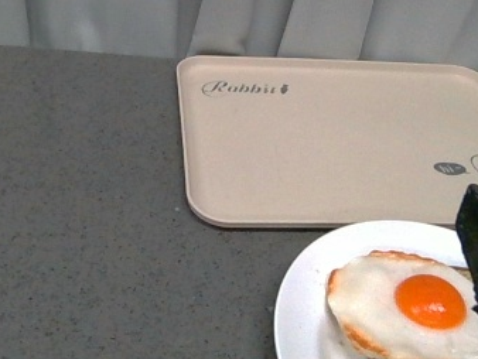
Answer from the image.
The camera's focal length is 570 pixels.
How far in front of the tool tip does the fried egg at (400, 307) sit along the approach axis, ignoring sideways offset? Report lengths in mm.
170 mm
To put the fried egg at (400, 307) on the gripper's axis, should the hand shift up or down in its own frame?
down
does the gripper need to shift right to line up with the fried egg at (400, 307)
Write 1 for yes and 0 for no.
1
